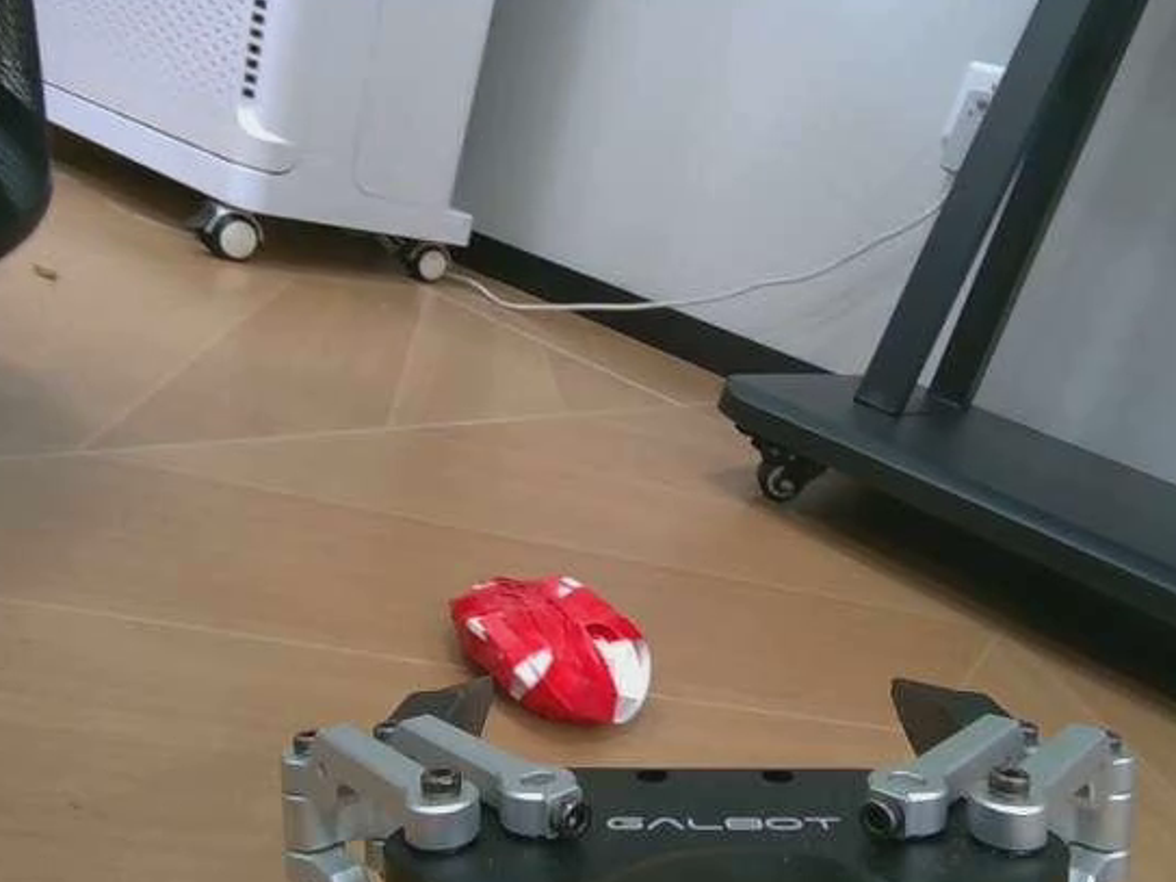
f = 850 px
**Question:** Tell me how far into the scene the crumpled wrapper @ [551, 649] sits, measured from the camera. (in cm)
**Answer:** 32.2 cm.

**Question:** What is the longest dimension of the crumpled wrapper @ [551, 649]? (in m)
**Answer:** 0.084 m.

